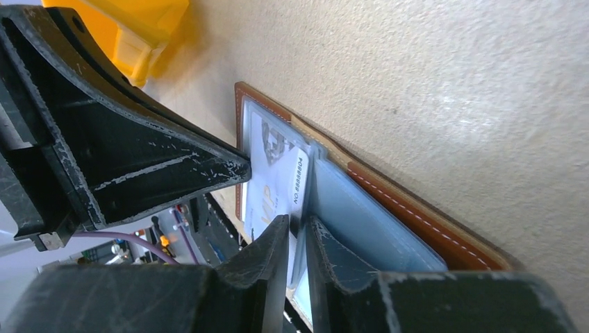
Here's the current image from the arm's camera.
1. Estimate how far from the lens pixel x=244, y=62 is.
Depth: 0.166 m.
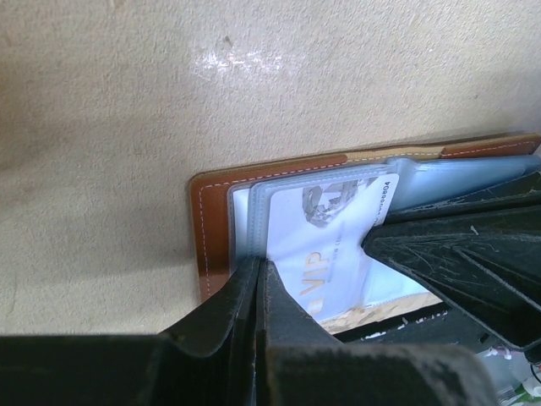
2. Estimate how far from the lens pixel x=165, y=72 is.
Depth: 0.094 m.
